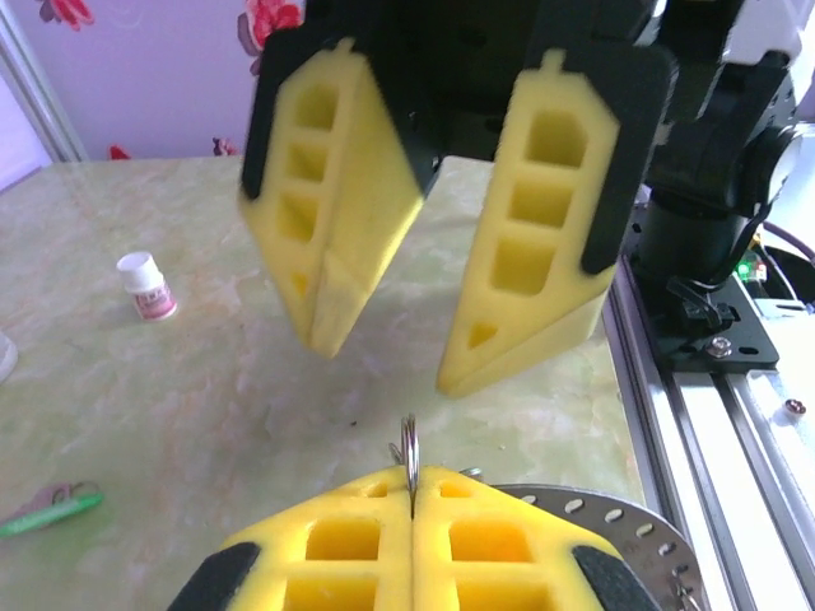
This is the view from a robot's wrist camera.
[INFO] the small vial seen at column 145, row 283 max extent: 2 inches
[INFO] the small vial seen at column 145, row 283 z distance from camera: 15 inches
